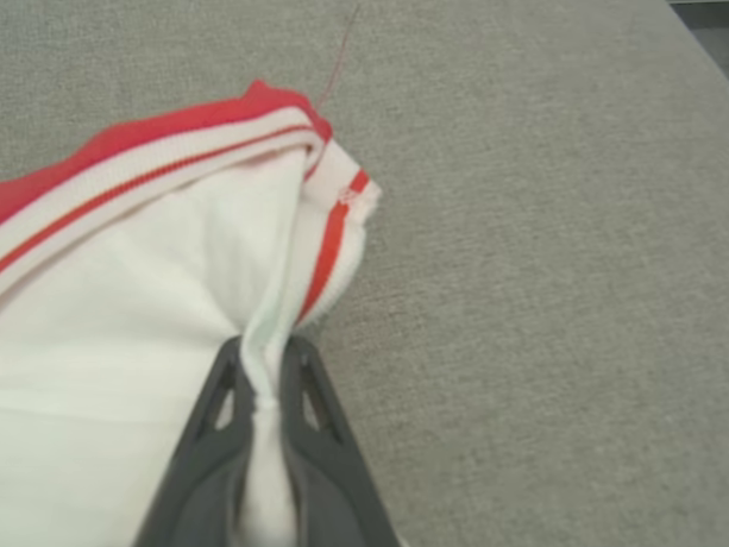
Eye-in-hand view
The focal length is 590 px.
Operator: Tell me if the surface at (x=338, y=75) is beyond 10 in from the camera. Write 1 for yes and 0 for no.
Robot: 0
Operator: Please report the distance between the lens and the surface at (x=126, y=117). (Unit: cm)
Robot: 19.5 cm or so.
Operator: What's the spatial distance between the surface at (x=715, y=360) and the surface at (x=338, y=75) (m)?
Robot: Best guess: 0.155 m.
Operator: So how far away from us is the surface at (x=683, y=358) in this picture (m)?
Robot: Maybe 0.188 m.
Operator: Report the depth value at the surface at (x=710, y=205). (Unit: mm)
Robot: Its depth is about 222 mm.
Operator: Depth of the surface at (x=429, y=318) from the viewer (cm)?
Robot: 17.8 cm, roughly.
